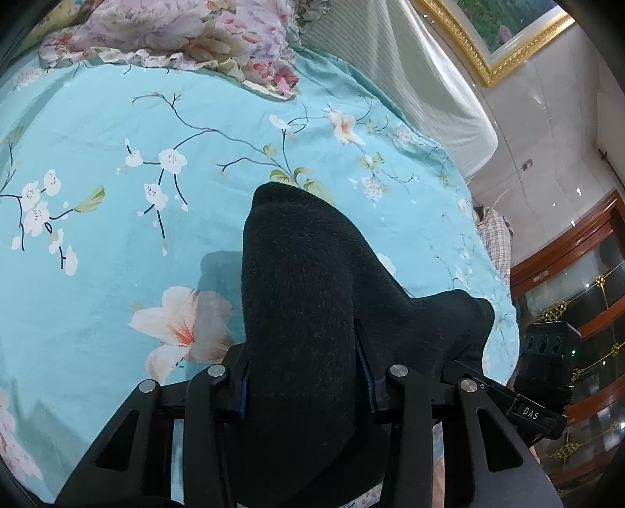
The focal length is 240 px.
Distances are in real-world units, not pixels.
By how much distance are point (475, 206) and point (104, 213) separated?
1795mm

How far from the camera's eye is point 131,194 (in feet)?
0.46

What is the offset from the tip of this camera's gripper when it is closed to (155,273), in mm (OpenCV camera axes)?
(-95, -29, 1)

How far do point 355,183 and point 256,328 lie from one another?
0.30 metres

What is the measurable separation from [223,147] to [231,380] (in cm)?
21.6

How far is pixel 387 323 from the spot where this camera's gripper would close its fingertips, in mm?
51

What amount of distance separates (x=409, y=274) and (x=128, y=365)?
0.31 meters

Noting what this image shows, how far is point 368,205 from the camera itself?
1.078 ft

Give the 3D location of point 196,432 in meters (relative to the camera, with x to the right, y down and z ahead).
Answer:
(-0.030, 0.045, 0.049)

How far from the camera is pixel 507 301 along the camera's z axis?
54.6 cm

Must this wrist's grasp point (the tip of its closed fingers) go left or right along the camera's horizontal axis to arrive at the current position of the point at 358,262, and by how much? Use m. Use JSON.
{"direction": "right", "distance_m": 0.030}

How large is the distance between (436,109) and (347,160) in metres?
0.48

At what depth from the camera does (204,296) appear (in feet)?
0.48

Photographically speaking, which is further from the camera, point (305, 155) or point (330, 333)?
point (305, 155)

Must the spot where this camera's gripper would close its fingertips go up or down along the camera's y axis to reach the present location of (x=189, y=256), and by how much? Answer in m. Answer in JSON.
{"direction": "up", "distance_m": 0.040}

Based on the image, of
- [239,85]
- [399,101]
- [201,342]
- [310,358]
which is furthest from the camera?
[399,101]

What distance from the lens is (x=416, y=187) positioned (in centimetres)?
46.2

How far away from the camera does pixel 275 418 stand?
69 millimetres

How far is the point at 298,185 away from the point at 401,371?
21.9 cm

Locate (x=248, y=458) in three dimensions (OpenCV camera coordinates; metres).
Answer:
(-0.020, 0.067, 0.062)

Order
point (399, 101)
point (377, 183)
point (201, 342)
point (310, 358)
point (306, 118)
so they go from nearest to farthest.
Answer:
1. point (310, 358)
2. point (201, 342)
3. point (306, 118)
4. point (377, 183)
5. point (399, 101)

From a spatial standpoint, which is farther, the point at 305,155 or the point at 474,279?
the point at 474,279

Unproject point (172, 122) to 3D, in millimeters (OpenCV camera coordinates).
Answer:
(-134, -142, 184)

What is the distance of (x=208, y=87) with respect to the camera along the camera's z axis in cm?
23.1

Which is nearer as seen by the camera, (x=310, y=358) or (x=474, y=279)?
(x=310, y=358)

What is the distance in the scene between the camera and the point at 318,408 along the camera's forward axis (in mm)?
73

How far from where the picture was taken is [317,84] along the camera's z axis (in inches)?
15.45
